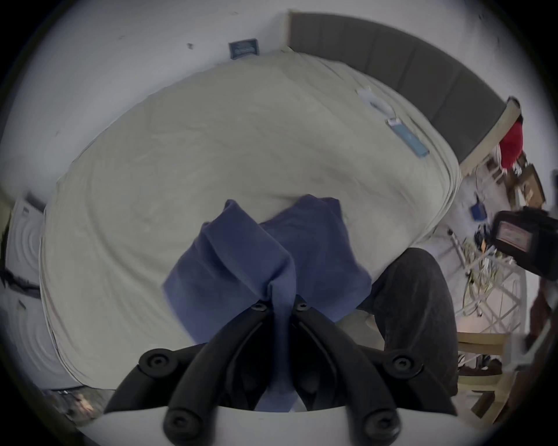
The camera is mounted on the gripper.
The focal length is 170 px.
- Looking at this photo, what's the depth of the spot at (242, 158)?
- 283 mm
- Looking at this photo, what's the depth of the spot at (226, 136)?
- 305 mm
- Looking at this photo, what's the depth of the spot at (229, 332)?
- 63 mm
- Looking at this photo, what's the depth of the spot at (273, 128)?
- 314 mm
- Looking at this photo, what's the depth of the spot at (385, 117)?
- 356 mm
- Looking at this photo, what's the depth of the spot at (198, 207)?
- 247 mm
